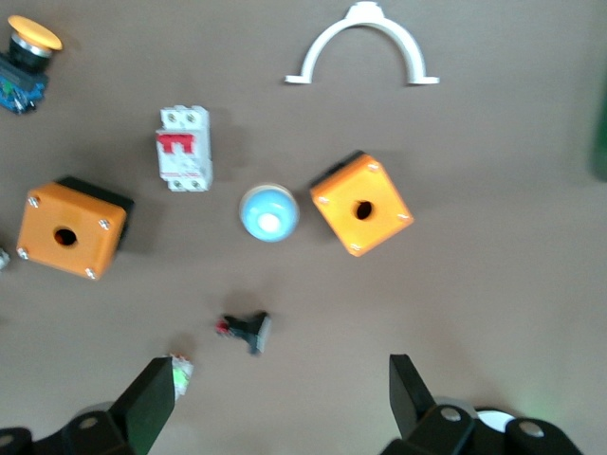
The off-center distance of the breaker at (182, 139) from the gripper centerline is 0.098 m to the left.
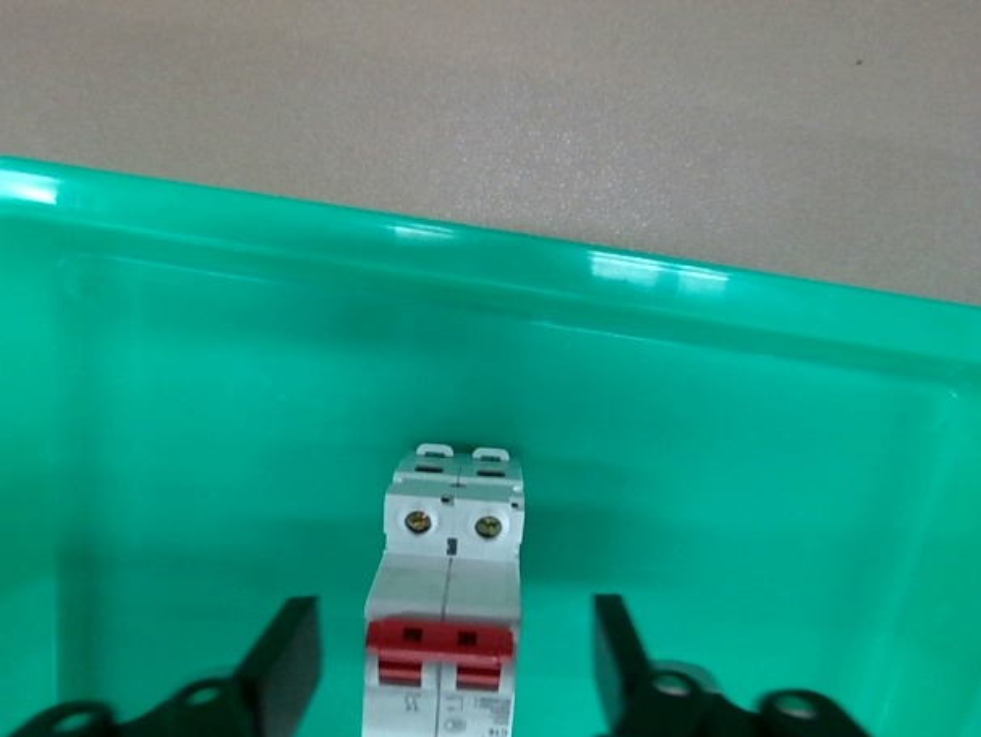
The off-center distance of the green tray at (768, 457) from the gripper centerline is 0.099 m to the right.
